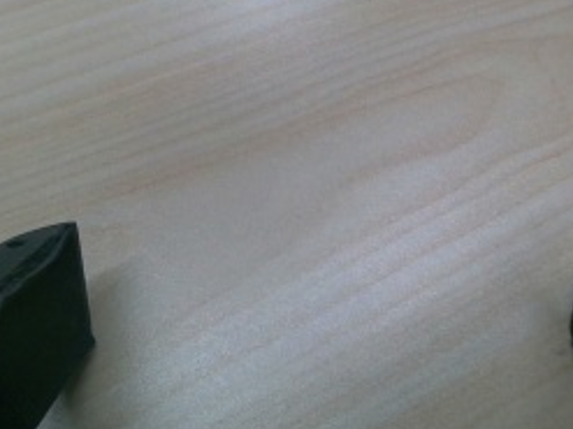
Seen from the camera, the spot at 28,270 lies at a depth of 2.8 in.
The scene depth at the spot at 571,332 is 3.9 in.
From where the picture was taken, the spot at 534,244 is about 4.2 in away.
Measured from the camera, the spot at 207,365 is 3.8 in away.
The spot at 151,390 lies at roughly 3.7 in from the camera.
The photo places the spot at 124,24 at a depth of 5.3 in.
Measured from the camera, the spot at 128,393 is 3.7 in away.
